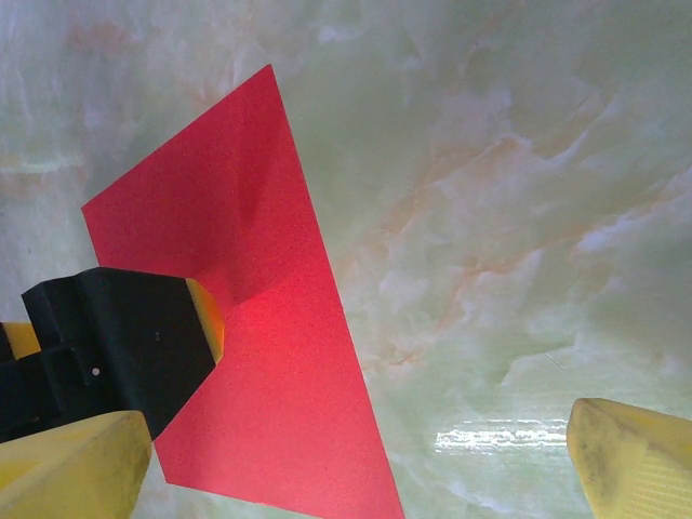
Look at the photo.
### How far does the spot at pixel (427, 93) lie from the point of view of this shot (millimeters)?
130 mm.

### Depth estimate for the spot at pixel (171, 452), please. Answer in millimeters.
276 mm.

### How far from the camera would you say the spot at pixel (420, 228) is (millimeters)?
140 mm.

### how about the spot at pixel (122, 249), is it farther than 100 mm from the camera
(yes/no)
Yes.

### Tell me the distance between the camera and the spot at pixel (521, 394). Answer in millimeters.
131 mm.

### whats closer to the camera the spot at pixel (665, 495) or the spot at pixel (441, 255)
The spot at pixel (665, 495).

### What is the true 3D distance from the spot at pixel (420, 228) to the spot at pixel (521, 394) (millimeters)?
61 mm.

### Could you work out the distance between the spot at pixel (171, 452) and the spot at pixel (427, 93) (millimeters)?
271 mm.

